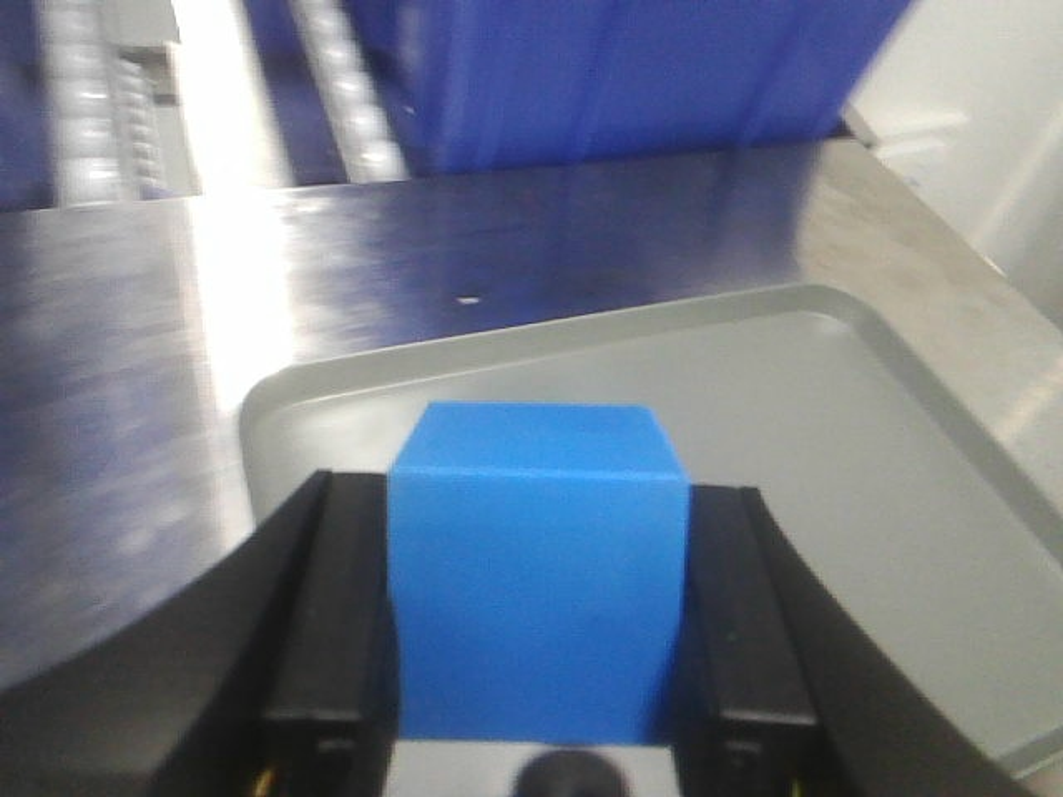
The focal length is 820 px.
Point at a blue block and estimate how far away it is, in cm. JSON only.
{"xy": [535, 573], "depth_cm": 9.6}
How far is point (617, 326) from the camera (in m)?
0.42
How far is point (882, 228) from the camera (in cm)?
54.7
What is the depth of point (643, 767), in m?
0.29
